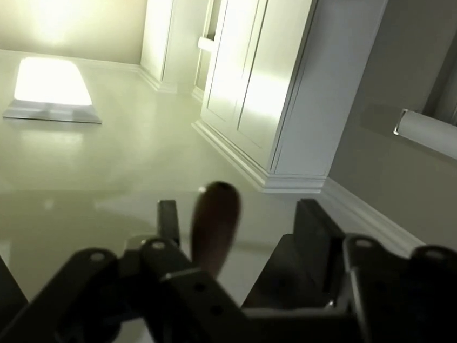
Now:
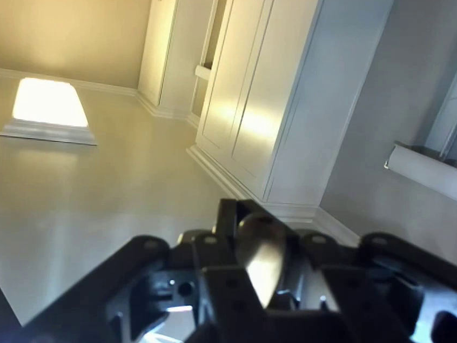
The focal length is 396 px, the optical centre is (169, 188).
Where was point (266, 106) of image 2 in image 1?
[271, 76]
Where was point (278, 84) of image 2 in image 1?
[283, 52]
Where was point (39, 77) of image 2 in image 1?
[41, 56]
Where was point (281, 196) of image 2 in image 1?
[288, 168]
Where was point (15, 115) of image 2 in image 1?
[18, 96]
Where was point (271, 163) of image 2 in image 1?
[278, 134]
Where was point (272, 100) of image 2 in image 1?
[277, 70]
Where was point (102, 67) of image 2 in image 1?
[104, 44]
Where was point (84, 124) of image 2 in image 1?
[88, 102]
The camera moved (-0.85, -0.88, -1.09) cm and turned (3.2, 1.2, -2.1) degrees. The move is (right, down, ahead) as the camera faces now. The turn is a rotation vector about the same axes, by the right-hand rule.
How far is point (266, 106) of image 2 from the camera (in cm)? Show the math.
Same point in image 1: (271, 76)
Lens distortion: small
Corrected for the turn = (271, 76) rotated by (-3.2, -1.2, 2.1) degrees = (264, 104)
Shift in x = 264 − 266 = -2 px, too small to triangulate
Depth by eye ≈ 185.5 cm
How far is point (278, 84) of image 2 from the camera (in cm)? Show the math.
Same point in image 1: (283, 52)
Lens distortion: small
Corrected for the turn = (283, 52) rotated by (-3.2, -1.2, 2.1) degrees = (277, 81)
Shift in y = 81 − 84 = -3 px, too small to triangulate
Depth by eye ≈ 177.0 cm
